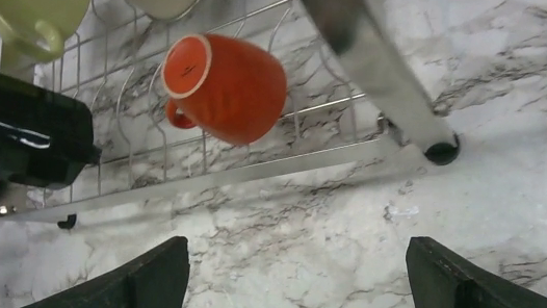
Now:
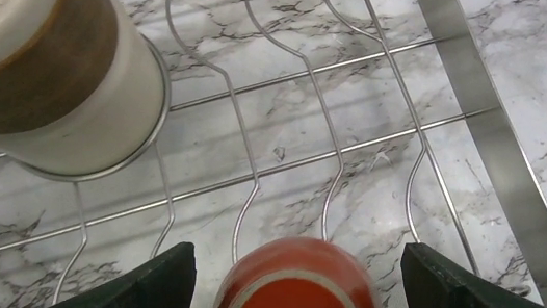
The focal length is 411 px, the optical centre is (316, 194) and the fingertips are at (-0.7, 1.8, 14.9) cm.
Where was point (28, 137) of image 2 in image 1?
out of view
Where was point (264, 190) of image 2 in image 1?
[281, 40]
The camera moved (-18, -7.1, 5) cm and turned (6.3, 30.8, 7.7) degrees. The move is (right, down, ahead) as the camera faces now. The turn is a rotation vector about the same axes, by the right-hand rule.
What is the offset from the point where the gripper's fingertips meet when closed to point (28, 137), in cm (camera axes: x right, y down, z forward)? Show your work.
Match in image 1: out of view, so can't triangulate
Depth ≈ 13.3 cm
Right of the camera ≈ -9.5 cm
Down from the camera ≈ -1.9 cm
Offset = (right, down, depth) − fingertips = (-9.5, -1.9, 13.3) − (-0.7, 1.8, 14.9) = (-8.8, -3.7, -1.6) cm
Between the fingers? no
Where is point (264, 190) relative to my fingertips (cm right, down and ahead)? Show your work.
Match in image 1: (281, 40)
Lens distortion: small
Corrected for the turn = (281, 40) rotated by (-6.3, -30.8, -7.7) degrees = (4, 85)
Parallax in x = 4 − 264 = -260 px
Pixels from centre = 4 − 316 = -312 px
Depth = (focal length × move right − pixels from centre × move ahead) / parallax = (411 × (-18) − (-312) × 5) / (-260) = (-7398 − (-1560)) / (-260) = -5838 / (-260) = 22.5 cm
Right of the camera = (x − centre x) × depth / focal length = (264 − 316) × 22.5 / 411 = -2.8 cm
Down from the camera = (y − centre y) × depth / focal length = (190 − 194) × 22.5 / 411 = -0.2 cm
Offset = (right, down, depth) − fingertips = (-2.8, -0.2, 22.5) − (-0.7, 1.8, 14.9) = (-2.1, -2.0, 7.6) cm
Between the fingers? no
